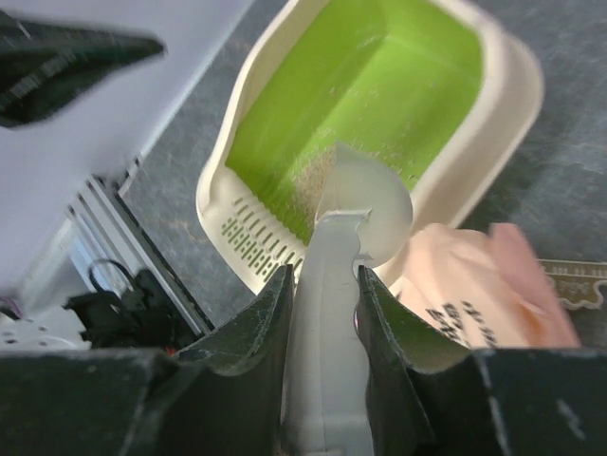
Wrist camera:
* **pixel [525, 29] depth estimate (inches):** 17
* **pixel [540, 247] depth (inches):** 16
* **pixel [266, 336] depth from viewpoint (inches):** 3
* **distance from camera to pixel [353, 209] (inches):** 7
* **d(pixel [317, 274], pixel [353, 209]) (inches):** 2
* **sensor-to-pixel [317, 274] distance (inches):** 6
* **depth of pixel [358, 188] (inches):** 8
